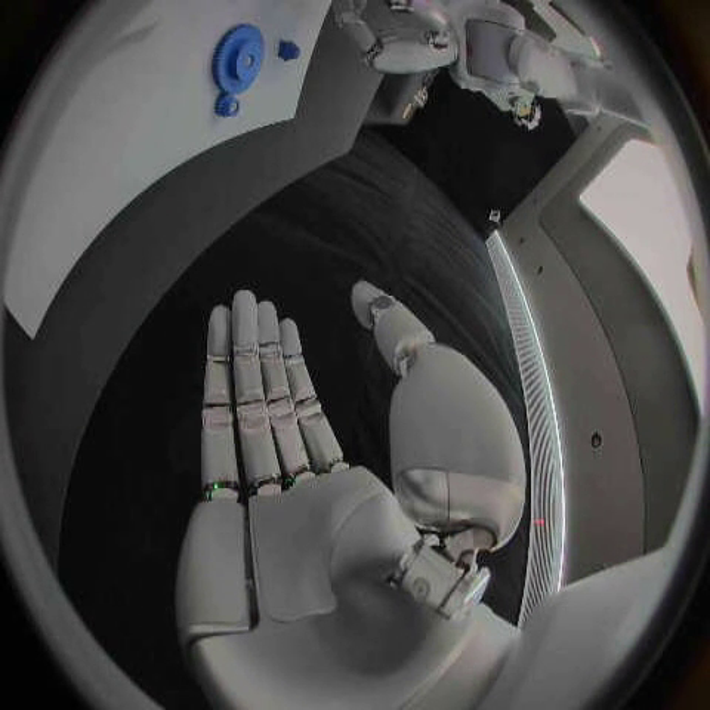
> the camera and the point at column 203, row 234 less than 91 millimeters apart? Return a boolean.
false
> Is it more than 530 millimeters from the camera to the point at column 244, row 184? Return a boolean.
false
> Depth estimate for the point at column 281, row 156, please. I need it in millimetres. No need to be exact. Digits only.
293
